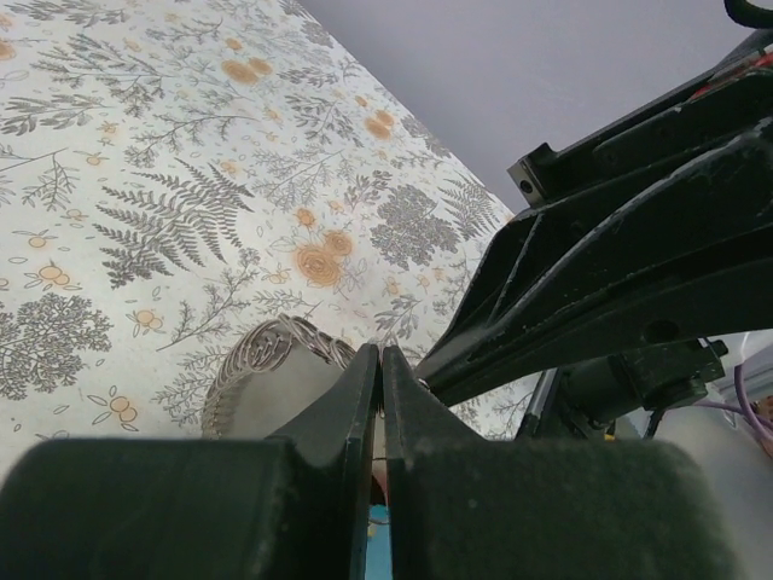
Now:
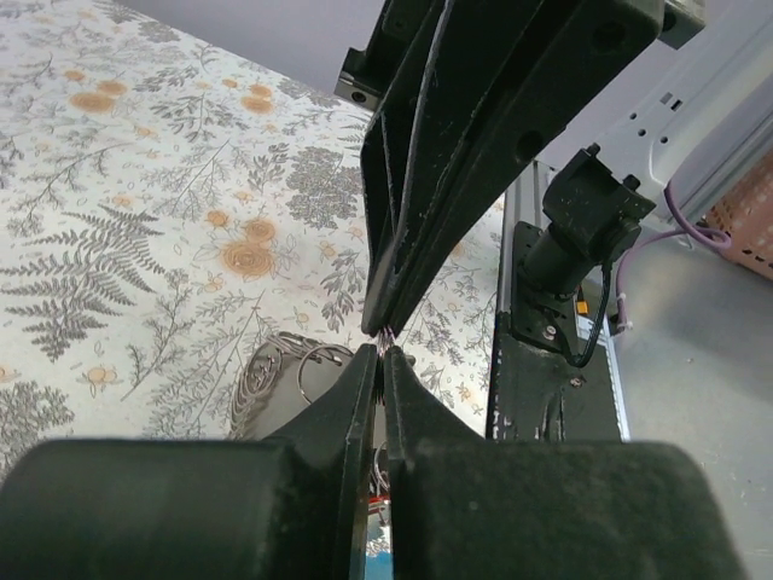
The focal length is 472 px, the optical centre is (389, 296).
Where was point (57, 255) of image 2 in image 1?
[156, 194]
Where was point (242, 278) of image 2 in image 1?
[306, 281]
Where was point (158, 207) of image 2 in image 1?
[258, 186]
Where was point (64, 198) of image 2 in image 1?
[182, 146]
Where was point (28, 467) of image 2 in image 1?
on the gripper
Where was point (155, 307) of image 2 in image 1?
[220, 276]
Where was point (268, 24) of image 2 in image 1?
[415, 63]
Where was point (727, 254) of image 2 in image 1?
[768, 447]
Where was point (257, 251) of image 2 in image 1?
[329, 262]
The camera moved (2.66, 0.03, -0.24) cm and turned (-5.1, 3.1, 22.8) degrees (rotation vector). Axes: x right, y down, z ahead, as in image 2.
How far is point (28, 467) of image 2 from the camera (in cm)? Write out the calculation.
Match in image 1: it moves with the camera, so can't triangulate
Depth ≈ 3.3 cm
